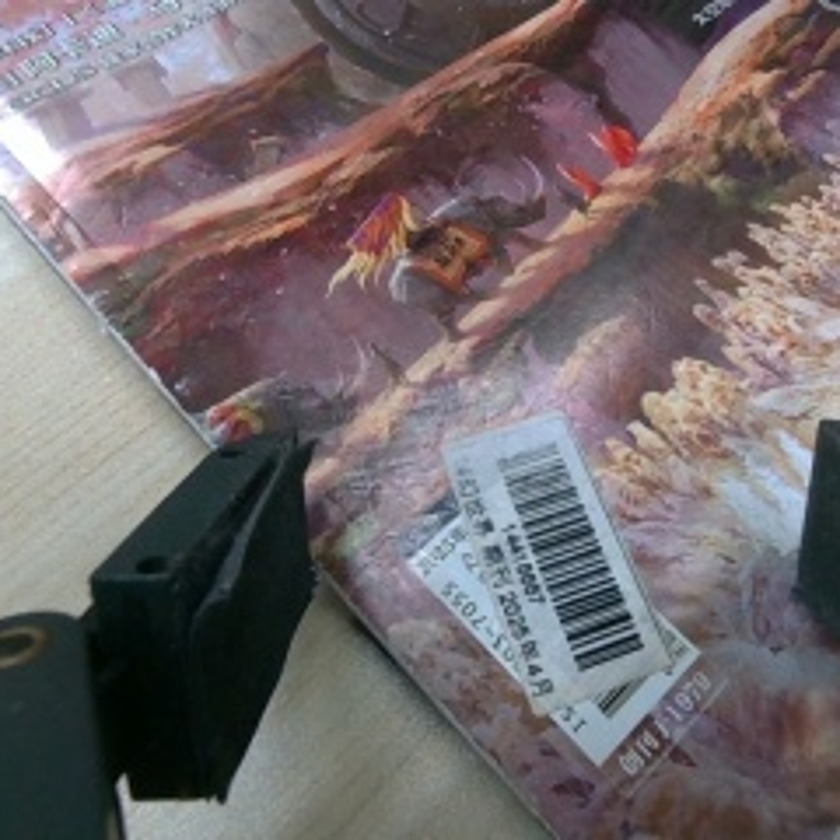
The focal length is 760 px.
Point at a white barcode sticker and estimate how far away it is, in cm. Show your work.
Location: (572, 603)
Opposite edges: (503, 431), (604, 689)
Span in the image = sqrt((604 - 503)^2 + (689 - 431)^2) = 277 px
Real span ≈ 3.8 cm
Depth = focal length * real span / span in the image = 760 * 3.8 / 277 = 10.4 cm
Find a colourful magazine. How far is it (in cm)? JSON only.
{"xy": [537, 243], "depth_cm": 13.1}
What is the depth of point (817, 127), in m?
0.145
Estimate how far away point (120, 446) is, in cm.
11.9
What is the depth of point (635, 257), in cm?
13.0
